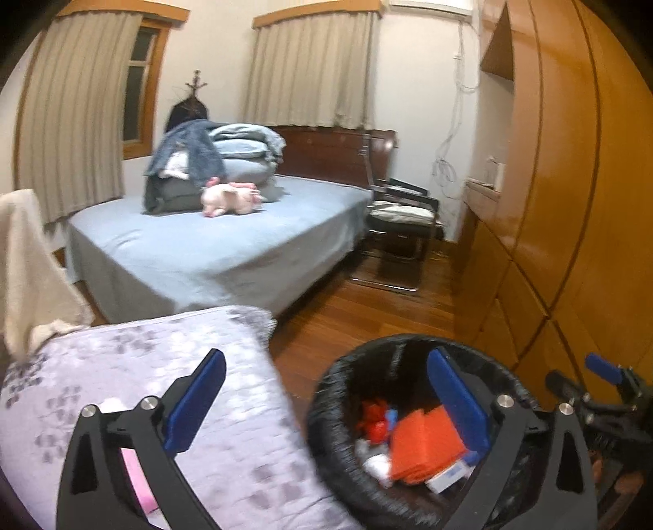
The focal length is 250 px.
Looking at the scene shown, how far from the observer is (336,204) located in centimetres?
150.1

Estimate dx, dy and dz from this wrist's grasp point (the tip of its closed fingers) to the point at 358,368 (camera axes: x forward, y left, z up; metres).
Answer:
(0.193, -0.043, -0.089)

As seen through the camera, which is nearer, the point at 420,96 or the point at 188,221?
the point at 188,221

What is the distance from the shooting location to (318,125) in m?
2.113

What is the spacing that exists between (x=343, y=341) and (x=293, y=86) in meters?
2.466

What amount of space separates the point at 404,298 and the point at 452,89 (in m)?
1.977

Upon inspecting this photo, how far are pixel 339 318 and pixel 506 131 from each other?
2128mm

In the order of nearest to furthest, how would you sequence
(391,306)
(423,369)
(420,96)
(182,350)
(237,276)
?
(182,350)
(423,369)
(237,276)
(391,306)
(420,96)

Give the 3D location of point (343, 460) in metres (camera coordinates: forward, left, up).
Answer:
(0.199, -0.016, -0.181)

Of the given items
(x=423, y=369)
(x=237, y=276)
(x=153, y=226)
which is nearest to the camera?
(x=423, y=369)

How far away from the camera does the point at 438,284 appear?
1707 mm

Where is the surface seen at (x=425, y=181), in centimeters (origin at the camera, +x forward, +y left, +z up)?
(203.7, -90.3, 88.3)

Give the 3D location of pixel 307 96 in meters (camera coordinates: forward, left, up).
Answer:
(2.009, 0.193, 1.810)

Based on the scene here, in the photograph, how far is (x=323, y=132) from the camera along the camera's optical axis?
215.5cm

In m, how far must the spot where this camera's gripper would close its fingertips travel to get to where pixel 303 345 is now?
0.977

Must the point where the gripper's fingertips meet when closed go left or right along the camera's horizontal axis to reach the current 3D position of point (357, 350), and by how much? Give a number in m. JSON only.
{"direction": "right", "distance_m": 0.044}

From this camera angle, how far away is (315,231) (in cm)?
117.9

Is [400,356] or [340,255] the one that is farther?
[340,255]

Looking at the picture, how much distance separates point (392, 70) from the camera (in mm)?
1700

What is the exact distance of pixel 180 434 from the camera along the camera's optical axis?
0.061 metres

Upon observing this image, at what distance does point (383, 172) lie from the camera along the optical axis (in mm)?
2092

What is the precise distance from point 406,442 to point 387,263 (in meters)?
1.661

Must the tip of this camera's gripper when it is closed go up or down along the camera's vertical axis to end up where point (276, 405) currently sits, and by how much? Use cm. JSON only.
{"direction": "down", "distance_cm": 12.7}

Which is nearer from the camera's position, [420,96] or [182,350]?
[182,350]

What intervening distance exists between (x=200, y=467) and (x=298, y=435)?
0.126 metres

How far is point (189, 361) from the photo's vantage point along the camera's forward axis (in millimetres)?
320

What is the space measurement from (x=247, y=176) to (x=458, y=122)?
74.58 inches
